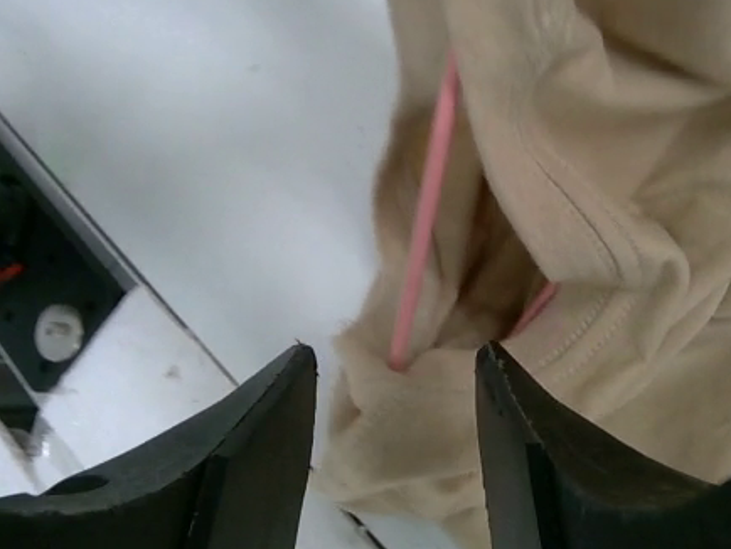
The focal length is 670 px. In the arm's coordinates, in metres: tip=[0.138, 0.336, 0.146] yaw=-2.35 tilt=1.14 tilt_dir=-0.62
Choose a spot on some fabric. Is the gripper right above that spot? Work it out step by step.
Fabric: at (689, 100)
Going straight down, the gripper lands at: (467, 377)
Offset right in the image ≈ 0.071 m
Offset up in the image ≈ 0.072 m
Image right, in the arm's axes = (cos(yaw), sin(yaw)) = (cos(-2.35), sin(-2.35)) = (-0.703, -0.711)
Image up, in the arm's axes = (-sin(yaw), cos(yaw)) = (0.711, -0.703)
Move = offset right × image right + offset up × image up = 0.071 × (-0.703, -0.711) + 0.072 × (0.711, -0.703) = (0.001, -0.101) m
New position = tip + move = (0.138, 0.336) + (0.001, -0.101) = (0.139, 0.235) m
Distance to move = √(0.001² + (-0.101)²) = 0.101 m
Lined up (within 0.02 m)? 0.101 ≥ 0.02, so no
